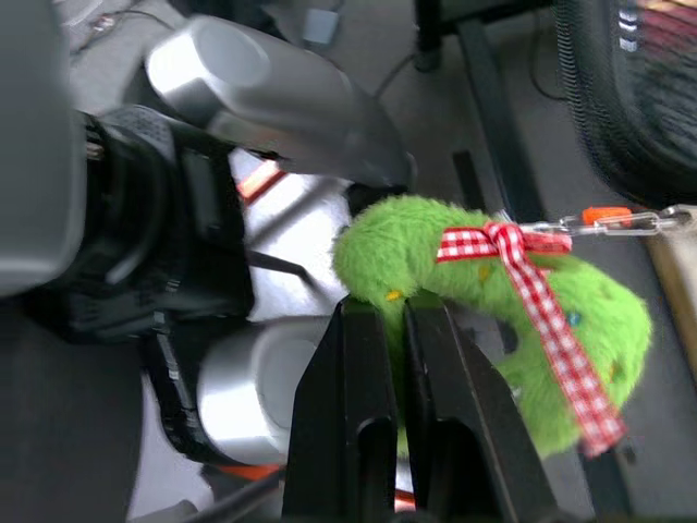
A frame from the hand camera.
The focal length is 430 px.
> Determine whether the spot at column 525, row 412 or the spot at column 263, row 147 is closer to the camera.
The spot at column 525, row 412.
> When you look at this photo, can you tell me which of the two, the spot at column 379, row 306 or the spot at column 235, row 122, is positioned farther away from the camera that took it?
The spot at column 235, row 122.
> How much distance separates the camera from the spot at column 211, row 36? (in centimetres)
27.4 cm.
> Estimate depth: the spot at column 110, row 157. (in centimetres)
16.2 cm.
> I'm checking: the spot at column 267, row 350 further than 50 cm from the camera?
No.
